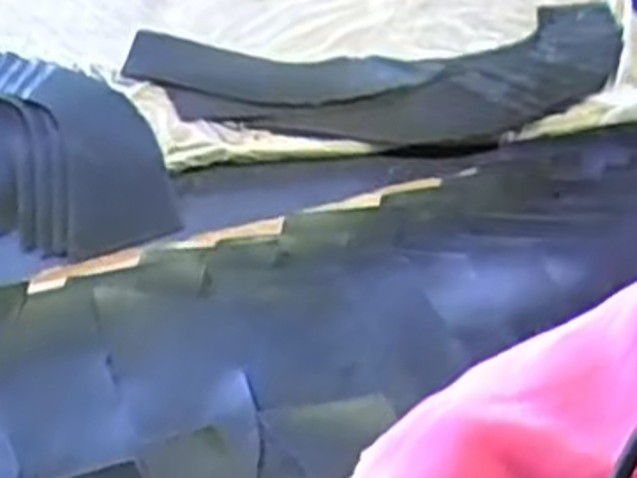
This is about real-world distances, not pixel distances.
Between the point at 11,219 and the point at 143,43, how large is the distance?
0.617 feet

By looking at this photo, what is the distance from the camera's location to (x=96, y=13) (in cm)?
68.9

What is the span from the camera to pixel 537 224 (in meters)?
0.532

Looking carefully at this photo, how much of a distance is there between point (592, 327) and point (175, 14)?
0.471 meters

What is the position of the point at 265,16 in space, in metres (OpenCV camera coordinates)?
(-0.035, -0.147, 0.705)

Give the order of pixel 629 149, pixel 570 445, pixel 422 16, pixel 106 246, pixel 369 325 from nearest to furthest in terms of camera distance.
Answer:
1. pixel 570 445
2. pixel 369 325
3. pixel 106 246
4. pixel 629 149
5. pixel 422 16

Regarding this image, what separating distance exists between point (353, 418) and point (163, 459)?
0.074 m

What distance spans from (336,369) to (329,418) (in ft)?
0.108

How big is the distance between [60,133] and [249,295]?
16.5cm

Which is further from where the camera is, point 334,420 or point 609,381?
point 334,420

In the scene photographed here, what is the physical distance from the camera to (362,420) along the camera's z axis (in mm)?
413

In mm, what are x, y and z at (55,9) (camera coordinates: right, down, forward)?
(-171, -149, 693)

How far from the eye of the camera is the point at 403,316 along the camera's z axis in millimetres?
473

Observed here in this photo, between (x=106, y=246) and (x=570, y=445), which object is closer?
(x=570, y=445)

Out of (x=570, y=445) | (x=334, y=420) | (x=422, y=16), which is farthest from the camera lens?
(x=422, y=16)

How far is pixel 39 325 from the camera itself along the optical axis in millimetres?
454

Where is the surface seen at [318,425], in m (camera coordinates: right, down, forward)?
(0.000, 0.072, 0.413)

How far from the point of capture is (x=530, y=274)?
1.636 ft

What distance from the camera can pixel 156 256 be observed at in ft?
1.603

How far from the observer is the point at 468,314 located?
0.477m

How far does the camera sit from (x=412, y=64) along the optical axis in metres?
0.642

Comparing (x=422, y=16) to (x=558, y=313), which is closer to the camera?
(x=558, y=313)

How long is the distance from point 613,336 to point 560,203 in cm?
25.0
